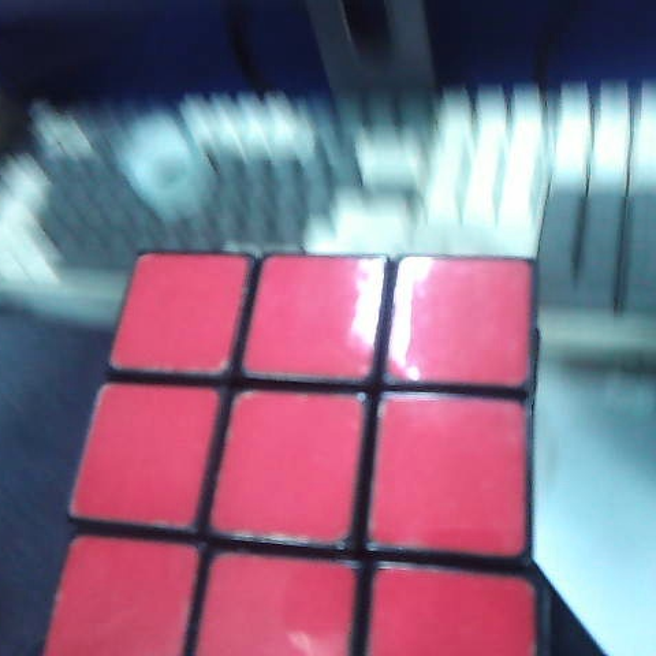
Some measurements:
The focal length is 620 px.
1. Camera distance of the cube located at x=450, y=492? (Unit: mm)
Roughly 68 mm from the viewpoint.
